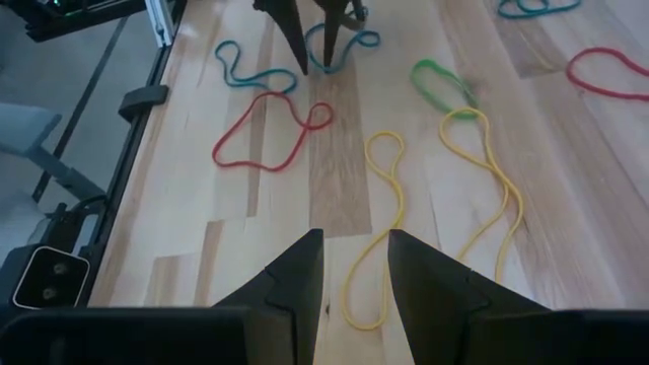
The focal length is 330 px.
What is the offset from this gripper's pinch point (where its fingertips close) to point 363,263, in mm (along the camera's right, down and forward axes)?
(15, 34, 113)

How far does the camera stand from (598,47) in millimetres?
260

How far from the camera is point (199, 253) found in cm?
25.8

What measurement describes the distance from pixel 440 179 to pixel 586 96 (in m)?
0.13

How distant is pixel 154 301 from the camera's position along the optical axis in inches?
9.69

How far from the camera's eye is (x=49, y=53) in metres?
2.44

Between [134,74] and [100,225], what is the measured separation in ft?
6.85

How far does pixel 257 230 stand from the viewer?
0.837 feet

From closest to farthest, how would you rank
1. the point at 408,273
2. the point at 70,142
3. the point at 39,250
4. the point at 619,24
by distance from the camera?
the point at 408,273, the point at 39,250, the point at 619,24, the point at 70,142

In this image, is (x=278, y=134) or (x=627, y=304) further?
(x=278, y=134)

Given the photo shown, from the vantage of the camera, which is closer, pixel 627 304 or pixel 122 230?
pixel 627 304

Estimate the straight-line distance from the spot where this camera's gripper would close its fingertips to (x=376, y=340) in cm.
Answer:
11.7

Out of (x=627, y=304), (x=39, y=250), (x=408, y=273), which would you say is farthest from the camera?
(x=39, y=250)

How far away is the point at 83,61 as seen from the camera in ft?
7.39

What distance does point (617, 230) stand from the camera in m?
0.19

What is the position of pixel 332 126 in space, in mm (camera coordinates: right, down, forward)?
(6, -52, 288)

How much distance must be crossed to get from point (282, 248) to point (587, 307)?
7.38 inches

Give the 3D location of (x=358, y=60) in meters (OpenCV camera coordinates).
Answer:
(0.032, -0.123, 0.322)

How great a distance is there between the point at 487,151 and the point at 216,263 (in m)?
0.22

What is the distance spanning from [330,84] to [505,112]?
0.505 ft

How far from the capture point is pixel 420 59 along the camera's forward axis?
0.991 feet

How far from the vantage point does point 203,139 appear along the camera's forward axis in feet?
1.05

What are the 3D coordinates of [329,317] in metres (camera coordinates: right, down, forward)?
(0.002, 0.085, 0.210)

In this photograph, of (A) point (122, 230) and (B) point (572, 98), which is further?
(A) point (122, 230)

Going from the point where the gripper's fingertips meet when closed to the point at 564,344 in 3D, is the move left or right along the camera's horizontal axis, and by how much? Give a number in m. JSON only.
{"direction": "right", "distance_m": 0.017}

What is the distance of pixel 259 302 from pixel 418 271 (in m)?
0.04

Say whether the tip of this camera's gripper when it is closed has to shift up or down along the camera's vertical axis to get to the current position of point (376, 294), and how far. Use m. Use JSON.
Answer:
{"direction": "down", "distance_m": 0.051}
